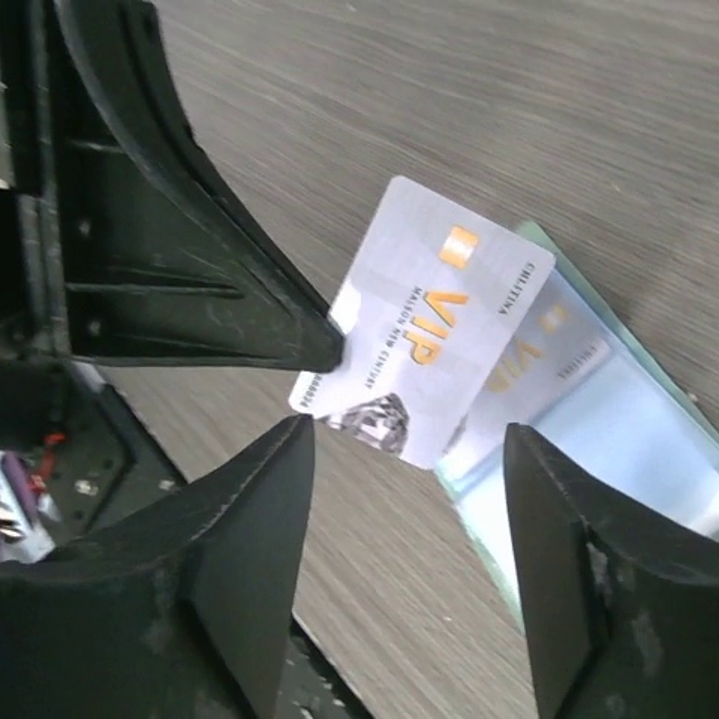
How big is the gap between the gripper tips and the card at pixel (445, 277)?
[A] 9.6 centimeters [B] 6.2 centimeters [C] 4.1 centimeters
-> [B] 6.2 centimeters
